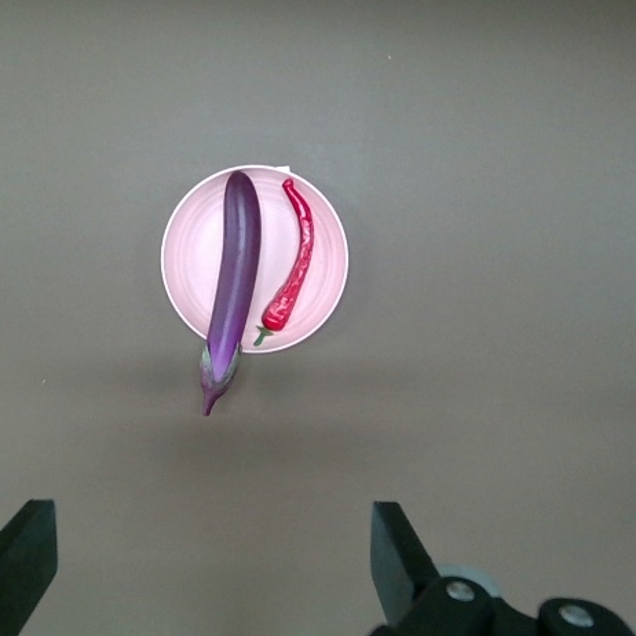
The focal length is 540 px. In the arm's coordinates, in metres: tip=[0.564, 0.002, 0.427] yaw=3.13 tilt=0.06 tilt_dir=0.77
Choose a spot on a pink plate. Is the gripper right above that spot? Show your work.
Pink plate: at (194, 230)
Spot straight below the gripper: (257, 317)
Gap right in the image ≈ -0.065 m
Gap up in the image ≈ 0.095 m
Image right, in the arm's axes = (cos(yaw), sin(yaw)) = (cos(3.13), sin(3.13)) = (-1.000, 0.012)
Image up, in the arm's axes = (-sin(yaw), cos(yaw)) = (-0.012, -1.000)
Move = gap right × image right + gap up × image up = -0.065 × (-1.000, 0.012) + 0.095 × (-0.012, -1.000) = (0.064, -0.096) m
Target = tip + move = (0.564, 0.002) + (0.064, -0.096) = (0.628, -0.094) m
Distance to move = √(0.064² + (-0.096)²) = 0.115 m
Lined up (within 0.02 m)? 0.115 ≥ 0.02, so no
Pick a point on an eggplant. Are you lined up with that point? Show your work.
Eggplant: at (240, 256)
Spot straight below the gripper: (257, 317)
Gap right in the image ≈ -0.014 m
Gap up in the image ≈ 0.068 m
Image right, in the arm's axes = (cos(yaw), sin(yaw)) = (cos(3.13), sin(3.13)) = (-1.000, 0.012)
Image up, in the arm's axes = (-sin(yaw), cos(yaw)) = (-0.012, -1.000)
Move = gap right × image right + gap up × image up = -0.014 × (-1.000, 0.012) + 0.068 × (-0.012, -1.000) = (0.013, -0.068) m
Target = tip + move = (0.564, 0.002) + (0.013, -0.068) = (0.577, -0.066) m
Distance to move = √(0.013² + (-0.068)²) = 0.069 m
Lined up (within 0.02 m)? 0.069 ≥ 0.02, so no
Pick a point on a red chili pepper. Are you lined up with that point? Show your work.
Red chili pepper: at (277, 313)
Spot straight below the gripper: (257, 317)
Gap right in the image ≈ 0.022 m
Gap up in the image ≈ 0.005 m
Image right, in the arm's axes = (cos(yaw), sin(yaw)) = (cos(3.13), sin(3.13)) = (-1.000, 0.012)
Image up, in the arm's axes = (-sin(yaw), cos(yaw)) = (-0.012, -1.000)
Move = gap right × image right + gap up × image up = 0.022 × (-1.000, 0.012) + 0.005 × (-0.012, -1.000) = (-0.022, -0.005) m
Target = tip + move = (0.564, 0.002) + (-0.022, -0.005) = (0.542, -0.003) m
Distance to move = √((-0.022)² + (-0.005)²) = 0.023 m
Lined up (within 0.02 m)? 0.023 ≥ 0.02, so no
